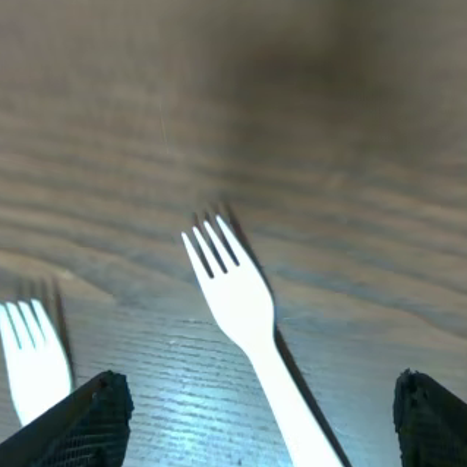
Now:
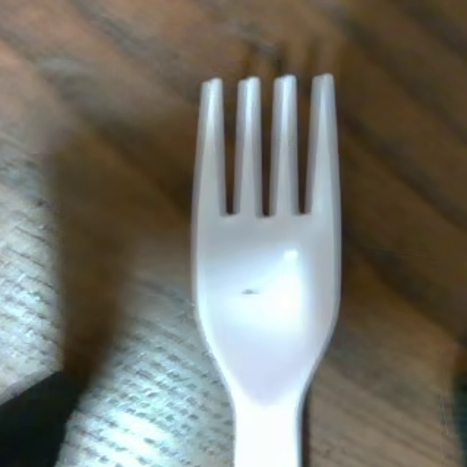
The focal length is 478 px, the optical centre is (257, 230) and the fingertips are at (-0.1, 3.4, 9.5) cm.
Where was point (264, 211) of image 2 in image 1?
[224, 271]
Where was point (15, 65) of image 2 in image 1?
[120, 259]
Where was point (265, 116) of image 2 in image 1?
[206, 237]
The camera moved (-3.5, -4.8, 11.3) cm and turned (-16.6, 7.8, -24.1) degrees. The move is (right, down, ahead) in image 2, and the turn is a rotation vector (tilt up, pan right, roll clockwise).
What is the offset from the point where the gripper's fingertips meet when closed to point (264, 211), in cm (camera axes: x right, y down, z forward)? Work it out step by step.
Match in image 1: (224, 271)
Lens distortion: small
With the camera's turn undone = (224, 271) rotated by (16.6, -7.8, 24.1) degrees = (173, 102)
Disparity in y = 102 - 211 = -109 px
Pixels from centre = 102 - 230 = -128 px
Depth = (focal length * move down - pixels from centre * move ahead) / disparity = (478 * (-4.8) - (-128) * 11.3) / (-109) = (-2294.4 - (-1446.4)) / (-109) = -848 / (-109) = 7.8 cm
Right of the camera = (x - centre x) * depth / focal length = (264 - 257) * 7.8 / 478 = 0.1 cm
Down from the camera = (y - centre y) * depth / focal length = (211 - 230) * 7.8 / 478 = -0.3 cm
From the fingertips = (right, down, depth) - fingertips = (0.1, -0.3, 7.8) - (-0.1, 3.4, 9.5) = (0.2, -3.7, -1.7) cm
If I closed now, would that point be between the fingertips? no
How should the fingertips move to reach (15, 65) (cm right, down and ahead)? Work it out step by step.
Match in image 1: (120, 259)
Lens distortion: too large to triangulate
Estimated depth ≈ 7.7 cm
Right of the camera = (x - centre x) * depth / focal length = (15 - 257) * 7.7 / 478 = -3.9 cm
Down from the camera = (y - centre y) * depth / focal length = (65 - 230) * 7.7 / 478 = -2.7 cm
From the fingertips = (right, down, depth) - fingertips = (-3.9, -2.7, 7.7) - (-0.1, 3.4, 9.5) = (-3.8, -6.1, -1.8) cm
If I closed now, would that point be between the fingertips? no
